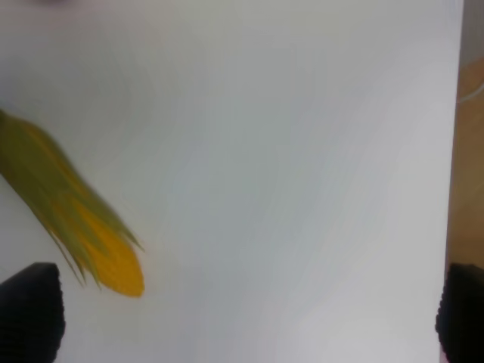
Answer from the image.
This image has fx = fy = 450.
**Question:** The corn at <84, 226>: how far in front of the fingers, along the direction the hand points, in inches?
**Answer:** To be level with the corn at <84, 226>, the gripper must still advance 9.9 inches.

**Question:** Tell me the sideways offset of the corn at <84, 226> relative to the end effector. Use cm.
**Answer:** Taken left-right from the claw, the corn at <84, 226> is located 13.7 centimetres left.

